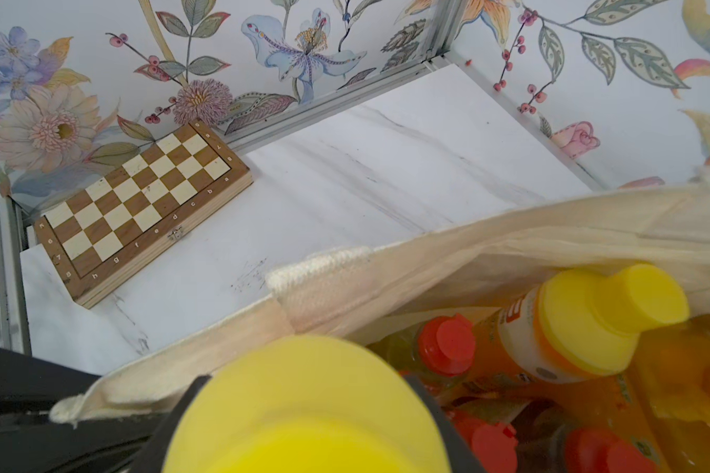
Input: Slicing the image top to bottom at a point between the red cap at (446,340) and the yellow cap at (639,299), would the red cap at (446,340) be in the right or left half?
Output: left
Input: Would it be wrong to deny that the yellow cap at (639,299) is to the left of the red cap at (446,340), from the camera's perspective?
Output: no
